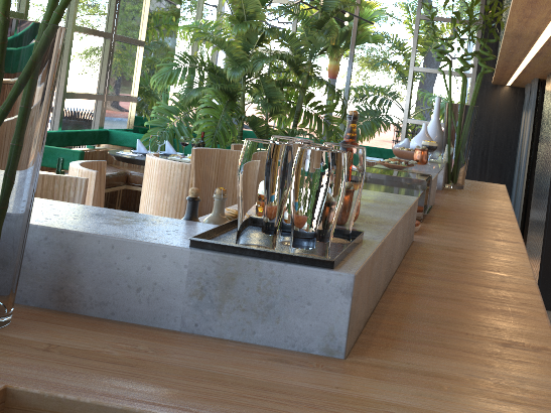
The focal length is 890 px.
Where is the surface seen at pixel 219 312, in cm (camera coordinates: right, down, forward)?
(-10, 19, 168)

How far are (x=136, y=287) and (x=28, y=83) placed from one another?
1.43 feet

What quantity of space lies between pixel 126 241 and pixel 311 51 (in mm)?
8855

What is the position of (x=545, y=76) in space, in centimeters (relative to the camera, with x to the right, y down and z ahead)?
(286, -137, 922)

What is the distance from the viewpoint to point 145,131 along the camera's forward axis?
1063cm

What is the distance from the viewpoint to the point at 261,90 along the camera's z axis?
10.5m

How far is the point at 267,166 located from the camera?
169 centimetres

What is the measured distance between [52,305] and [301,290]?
47 centimetres

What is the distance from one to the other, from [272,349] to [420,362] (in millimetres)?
270

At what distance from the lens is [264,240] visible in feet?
5.64

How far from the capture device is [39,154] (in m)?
1.57

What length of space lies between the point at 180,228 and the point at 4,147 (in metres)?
0.49

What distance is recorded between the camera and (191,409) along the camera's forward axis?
1315mm

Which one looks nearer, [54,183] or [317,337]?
[317,337]

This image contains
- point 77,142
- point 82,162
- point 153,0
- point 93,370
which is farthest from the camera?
point 153,0

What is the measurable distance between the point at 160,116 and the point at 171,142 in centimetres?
32

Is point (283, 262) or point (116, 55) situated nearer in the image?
point (283, 262)

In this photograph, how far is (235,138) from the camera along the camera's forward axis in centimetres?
997

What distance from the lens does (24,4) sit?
826cm

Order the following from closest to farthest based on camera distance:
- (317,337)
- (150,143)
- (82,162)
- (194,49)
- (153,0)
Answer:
(317,337) → (82,162) → (150,143) → (153,0) → (194,49)

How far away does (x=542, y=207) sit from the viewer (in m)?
7.73

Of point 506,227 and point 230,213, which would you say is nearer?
point 230,213

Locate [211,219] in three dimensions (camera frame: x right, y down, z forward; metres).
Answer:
(-0.15, 0.03, 2.16)
